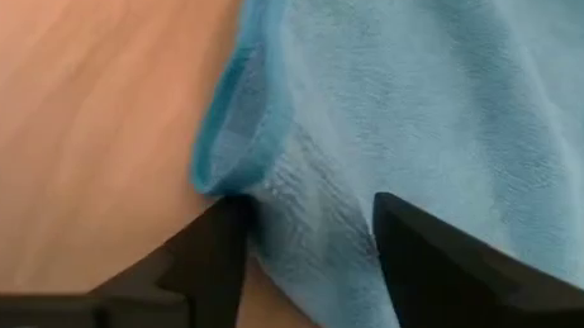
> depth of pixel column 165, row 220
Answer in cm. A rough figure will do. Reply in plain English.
The distance between the lens and pixel column 165, row 220 is 10 cm.
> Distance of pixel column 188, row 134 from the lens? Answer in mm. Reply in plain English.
Pixel column 188, row 134 sits 111 mm from the camera.
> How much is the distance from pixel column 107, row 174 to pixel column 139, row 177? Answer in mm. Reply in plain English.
Pixel column 107, row 174 and pixel column 139, row 177 are 8 mm apart.
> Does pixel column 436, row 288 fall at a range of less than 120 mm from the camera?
Yes
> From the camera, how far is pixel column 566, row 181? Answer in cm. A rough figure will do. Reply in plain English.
Relative to the camera, pixel column 566, row 181 sits at a depth of 14 cm.
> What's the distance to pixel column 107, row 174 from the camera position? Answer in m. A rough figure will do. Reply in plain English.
Looking through the camera, pixel column 107, row 174 is about 0.10 m away.
